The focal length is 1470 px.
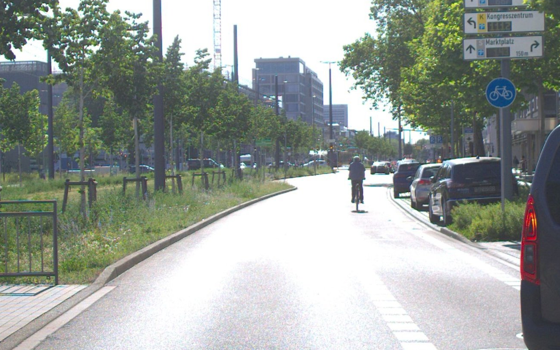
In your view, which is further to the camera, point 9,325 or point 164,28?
point 164,28

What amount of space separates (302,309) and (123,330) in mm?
2545

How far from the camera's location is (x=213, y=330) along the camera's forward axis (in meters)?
12.6

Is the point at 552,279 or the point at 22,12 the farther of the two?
the point at 22,12

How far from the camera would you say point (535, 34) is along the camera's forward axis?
32.3m

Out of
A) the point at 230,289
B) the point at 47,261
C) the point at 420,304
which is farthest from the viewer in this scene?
the point at 47,261

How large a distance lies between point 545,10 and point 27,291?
1906 cm

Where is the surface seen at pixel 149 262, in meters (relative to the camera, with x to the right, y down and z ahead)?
(-1.85, 1.24, 20.93)

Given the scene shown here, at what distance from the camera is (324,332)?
12.6 metres

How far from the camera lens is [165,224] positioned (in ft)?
95.1

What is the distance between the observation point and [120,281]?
17.4m

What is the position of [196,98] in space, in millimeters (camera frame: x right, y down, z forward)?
(-2907, -2639, 51136)

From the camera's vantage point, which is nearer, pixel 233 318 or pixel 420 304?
pixel 233 318

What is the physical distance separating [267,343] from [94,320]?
2.29 metres

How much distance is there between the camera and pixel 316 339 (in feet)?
39.6

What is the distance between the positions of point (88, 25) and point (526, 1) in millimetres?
9627

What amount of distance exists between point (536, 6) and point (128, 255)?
1502 centimetres

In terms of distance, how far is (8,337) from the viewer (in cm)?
1187

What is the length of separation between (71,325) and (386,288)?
16.4 ft

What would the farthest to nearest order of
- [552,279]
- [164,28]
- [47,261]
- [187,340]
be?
[164,28]
[47,261]
[187,340]
[552,279]

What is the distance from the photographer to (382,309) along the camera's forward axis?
1454 cm

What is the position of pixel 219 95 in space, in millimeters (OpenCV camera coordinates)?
(-2537, -3300, 61419)

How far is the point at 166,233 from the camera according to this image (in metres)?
27.3
